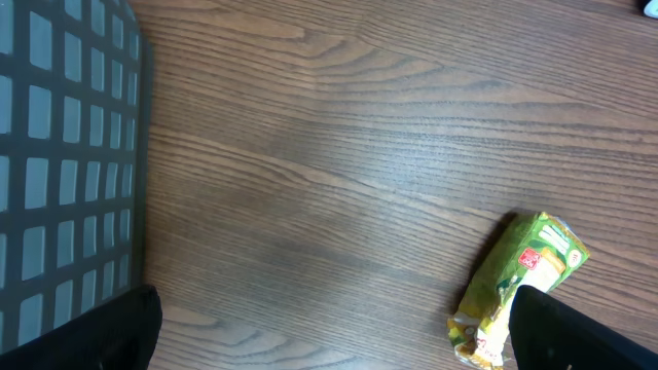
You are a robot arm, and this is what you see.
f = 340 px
Input: The packet at (538, 253) — how far ahead of the fingertips along the approach axis in centimeters? Roughly is fine. Just the number.
Output: 14
Input: how far sideways is the packet at (538, 253) from the tool tip
Measure in centimeters. Roughly is fine.
Output: right 17
